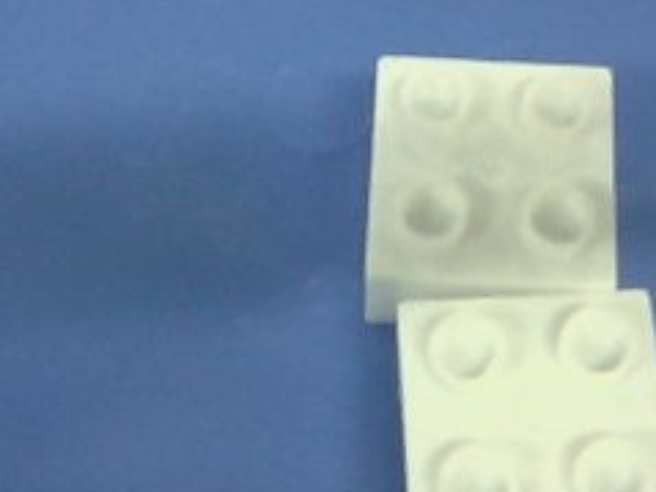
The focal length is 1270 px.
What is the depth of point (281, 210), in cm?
18.3
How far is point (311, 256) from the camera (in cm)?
18.0
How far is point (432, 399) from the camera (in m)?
0.150
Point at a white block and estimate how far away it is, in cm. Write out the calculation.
Location: (492, 188)
Edges: (371, 189), (613, 189)
Span in pixels = 613 - 371 = 242 px
Actual span: about 3.1 cm
Distance from the camera = focal length * actual span / span in pixels = 1270 * 3.1 / 242 = 16.3 cm
